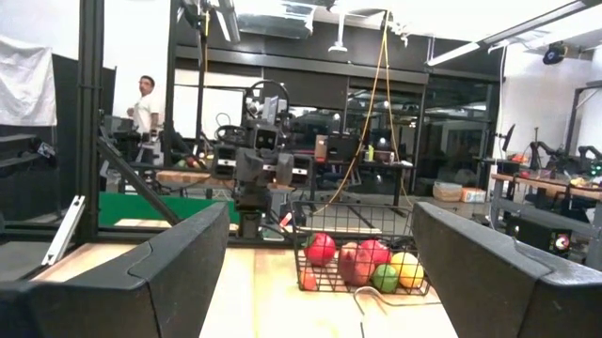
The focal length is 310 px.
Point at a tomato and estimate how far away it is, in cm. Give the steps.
Pixel: (321, 248)
Opposite edges: (308, 260), (331, 237)
Apparent size = sqrt((331 - 308)**2 + (260 - 237)**2) = 33 px
Actual size ~ 6.9 cm
Depth = focal length * actual size / apparent size = 310 * 6.9 / 33 = 64.8 cm
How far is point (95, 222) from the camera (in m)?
0.68
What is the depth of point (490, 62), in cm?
492.4
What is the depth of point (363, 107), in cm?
482.8
